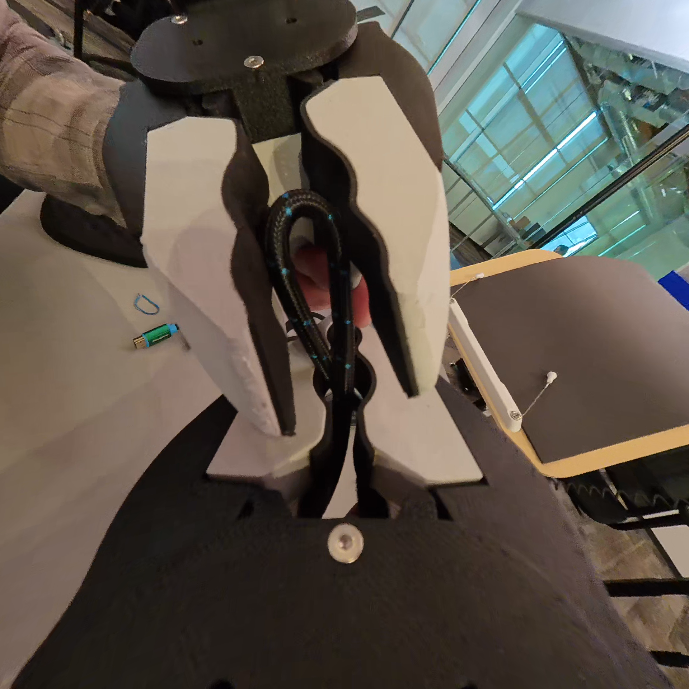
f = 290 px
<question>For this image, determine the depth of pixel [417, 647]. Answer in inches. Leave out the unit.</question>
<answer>1.5</answer>
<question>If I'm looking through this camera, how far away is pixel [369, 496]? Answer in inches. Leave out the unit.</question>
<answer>12.9</answer>
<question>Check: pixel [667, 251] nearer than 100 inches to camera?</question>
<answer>No</answer>
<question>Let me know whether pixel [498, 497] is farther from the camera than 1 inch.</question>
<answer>Yes</answer>
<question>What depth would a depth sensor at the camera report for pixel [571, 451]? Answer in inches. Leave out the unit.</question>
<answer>13.7</answer>
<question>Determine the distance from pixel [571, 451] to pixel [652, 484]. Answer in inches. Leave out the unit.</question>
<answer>70.2</answer>
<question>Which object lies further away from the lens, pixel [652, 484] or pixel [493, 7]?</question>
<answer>pixel [493, 7]</answer>
